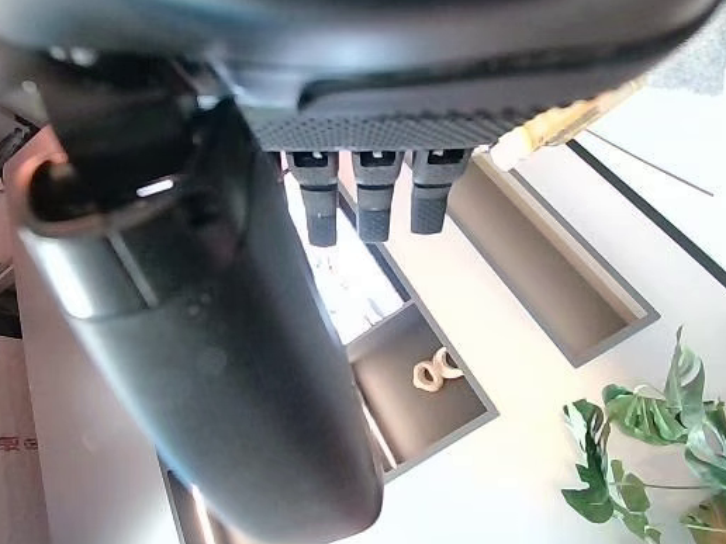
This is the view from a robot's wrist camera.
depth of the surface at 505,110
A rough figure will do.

It's 6 cm away.

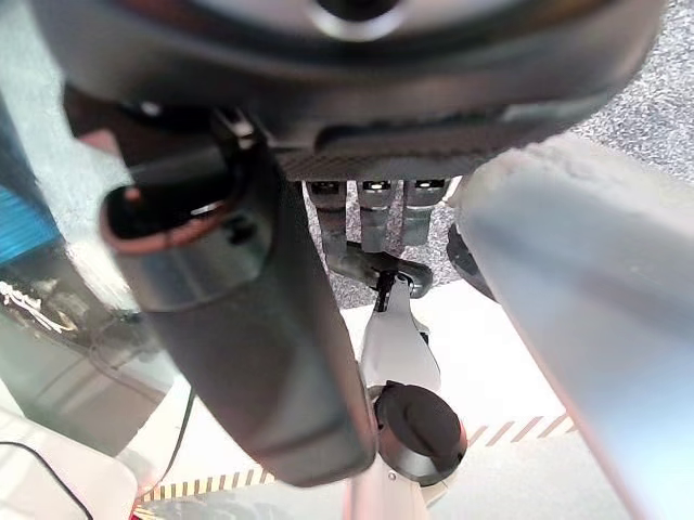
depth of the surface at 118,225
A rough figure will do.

It's 6 cm away.

